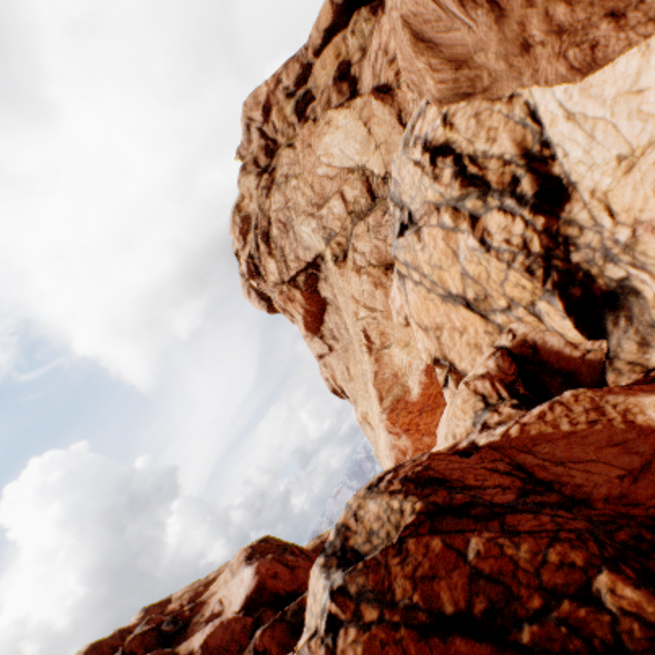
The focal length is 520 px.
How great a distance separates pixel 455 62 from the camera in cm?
1415

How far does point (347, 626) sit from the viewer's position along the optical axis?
25.0ft

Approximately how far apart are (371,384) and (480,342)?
1255cm

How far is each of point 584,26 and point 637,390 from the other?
25.5 ft

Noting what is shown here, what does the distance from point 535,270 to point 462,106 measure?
5.60m

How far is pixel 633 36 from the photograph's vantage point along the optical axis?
1041 centimetres

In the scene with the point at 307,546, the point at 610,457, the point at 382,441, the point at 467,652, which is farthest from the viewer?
the point at 307,546

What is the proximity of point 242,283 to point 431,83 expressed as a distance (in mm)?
28951

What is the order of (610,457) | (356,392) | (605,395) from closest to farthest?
(610,457) → (605,395) → (356,392)

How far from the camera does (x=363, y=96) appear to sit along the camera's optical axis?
28.8m

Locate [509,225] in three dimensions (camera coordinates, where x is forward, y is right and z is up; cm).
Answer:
(1340, 486, 268)

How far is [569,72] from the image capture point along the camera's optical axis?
1186 cm

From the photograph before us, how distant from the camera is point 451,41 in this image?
45.3 ft

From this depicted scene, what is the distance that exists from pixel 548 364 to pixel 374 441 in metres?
22.7

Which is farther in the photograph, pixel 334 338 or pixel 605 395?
pixel 334 338

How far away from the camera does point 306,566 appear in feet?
175

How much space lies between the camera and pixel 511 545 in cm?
716

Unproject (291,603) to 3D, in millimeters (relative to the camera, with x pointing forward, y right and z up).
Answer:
(44534, -2904, -24055)

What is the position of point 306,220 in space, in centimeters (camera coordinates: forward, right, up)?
(3223, -105, 638)

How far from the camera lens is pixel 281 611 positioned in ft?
143

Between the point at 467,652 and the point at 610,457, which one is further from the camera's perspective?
the point at 610,457

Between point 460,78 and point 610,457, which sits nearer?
point 610,457

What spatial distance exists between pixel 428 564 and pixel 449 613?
2.49 feet
